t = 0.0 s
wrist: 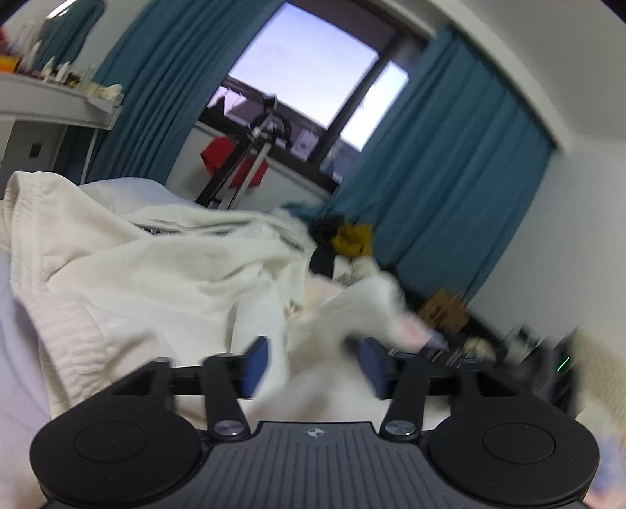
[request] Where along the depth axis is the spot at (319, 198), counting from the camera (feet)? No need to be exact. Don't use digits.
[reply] six feet
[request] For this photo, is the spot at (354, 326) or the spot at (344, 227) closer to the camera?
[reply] the spot at (354, 326)
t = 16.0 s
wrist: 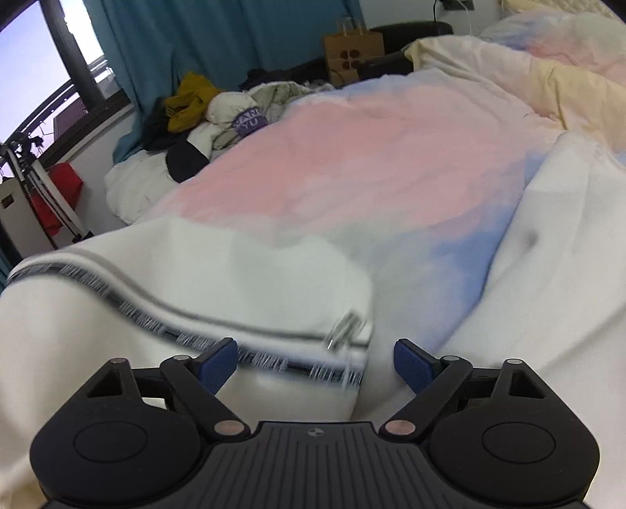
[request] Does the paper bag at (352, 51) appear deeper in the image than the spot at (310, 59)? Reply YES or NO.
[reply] NO
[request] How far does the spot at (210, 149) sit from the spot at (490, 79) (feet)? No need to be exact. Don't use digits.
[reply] three feet
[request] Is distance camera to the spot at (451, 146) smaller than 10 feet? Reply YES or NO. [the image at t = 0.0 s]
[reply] YES
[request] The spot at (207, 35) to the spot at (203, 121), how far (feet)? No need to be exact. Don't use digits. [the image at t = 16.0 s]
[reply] two feet
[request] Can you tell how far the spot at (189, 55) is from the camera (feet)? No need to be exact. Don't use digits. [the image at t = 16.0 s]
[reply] three feet
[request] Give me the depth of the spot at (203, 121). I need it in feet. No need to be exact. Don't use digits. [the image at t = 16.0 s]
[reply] three feet
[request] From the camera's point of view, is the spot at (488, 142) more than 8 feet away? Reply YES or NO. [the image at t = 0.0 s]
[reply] NO
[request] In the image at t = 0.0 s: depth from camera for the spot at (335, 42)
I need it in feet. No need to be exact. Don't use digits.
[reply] five feet
